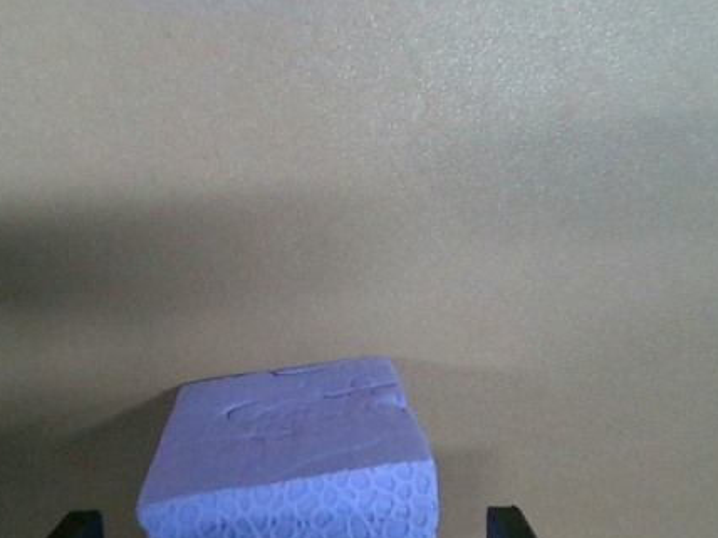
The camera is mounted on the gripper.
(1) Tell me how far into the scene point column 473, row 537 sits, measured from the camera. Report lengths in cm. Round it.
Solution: 20 cm
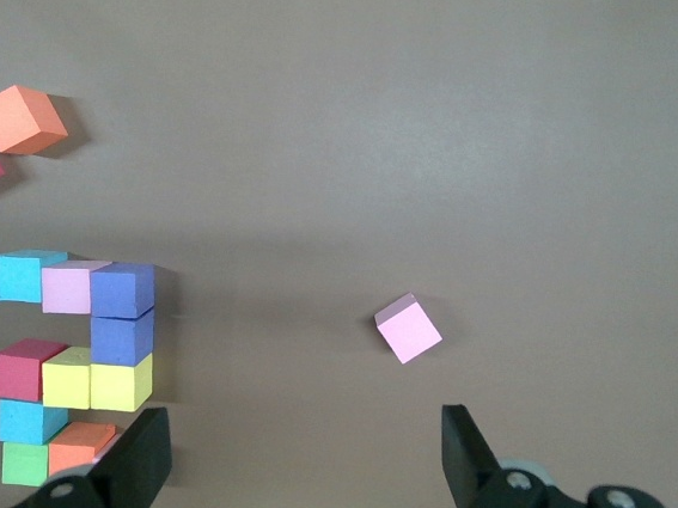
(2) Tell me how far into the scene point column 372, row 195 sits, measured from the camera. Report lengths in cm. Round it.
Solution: 62 cm
